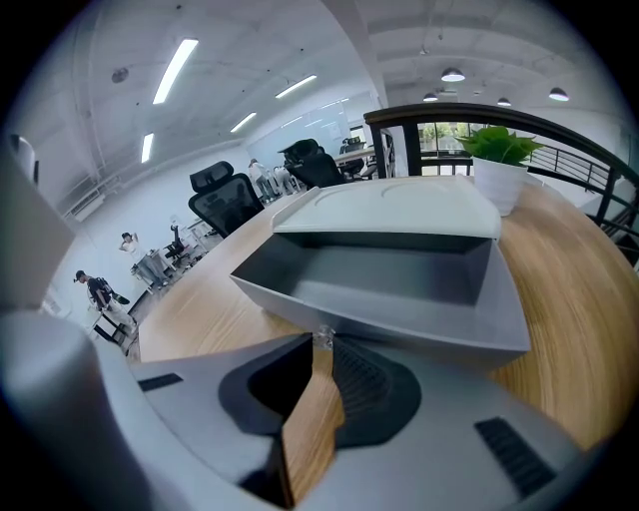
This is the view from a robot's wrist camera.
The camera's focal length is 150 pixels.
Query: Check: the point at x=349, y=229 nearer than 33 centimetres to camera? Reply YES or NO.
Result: YES
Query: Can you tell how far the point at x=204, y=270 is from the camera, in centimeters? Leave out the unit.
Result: 36.4
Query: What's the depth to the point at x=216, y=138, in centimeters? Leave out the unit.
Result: 369.2
